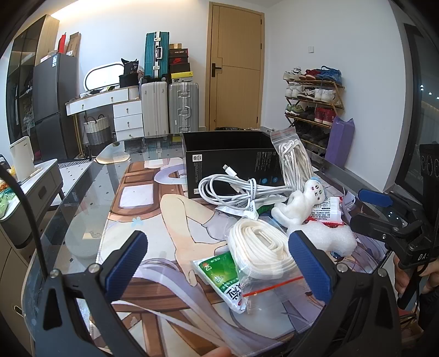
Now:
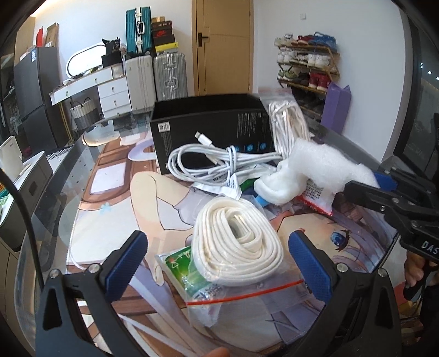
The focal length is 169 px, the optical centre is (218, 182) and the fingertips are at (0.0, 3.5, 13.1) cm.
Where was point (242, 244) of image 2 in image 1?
[271, 250]
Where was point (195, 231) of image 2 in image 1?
[232, 242]
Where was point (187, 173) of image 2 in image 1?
[218, 198]
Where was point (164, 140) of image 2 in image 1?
[196, 169]
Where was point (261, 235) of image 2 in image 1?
[282, 245]
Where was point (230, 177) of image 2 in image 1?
[250, 203]
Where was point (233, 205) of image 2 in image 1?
[255, 224]
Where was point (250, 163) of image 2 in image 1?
[267, 193]
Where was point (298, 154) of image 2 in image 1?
[304, 186]
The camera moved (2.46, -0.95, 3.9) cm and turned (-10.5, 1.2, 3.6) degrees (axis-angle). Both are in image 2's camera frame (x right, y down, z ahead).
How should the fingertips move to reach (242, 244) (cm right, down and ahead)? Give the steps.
Match in image 1: (271, 250)
Lens distortion: too large to triangulate
Depth ≈ 10.6 cm
Right of the camera ≈ 1.6 cm
Down from the camera ≈ 4.1 cm
Offset = (right, down, depth) − fingertips = (1.6, 4.1, 10.6) − (0.0, 3.5, 13.1) = (1.6, 0.6, -2.5) cm
Would the fingertips close on that exact spot? maybe
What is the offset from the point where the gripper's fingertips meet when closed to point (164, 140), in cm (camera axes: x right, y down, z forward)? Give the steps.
Match in image 1: (196, 169)
Lens distortion: too large to triangulate
Depth ≈ 18.3 cm
Right of the camera ≈ -6.2 cm
Down from the camera ≈ -4.8 cm
Offset = (right, down, depth) − fingertips = (-6.2, -4.8, 18.3) − (0.0, 3.5, 13.1) = (-6.2, -8.3, 5.2) cm
Would the fingertips close on that exact spot? no
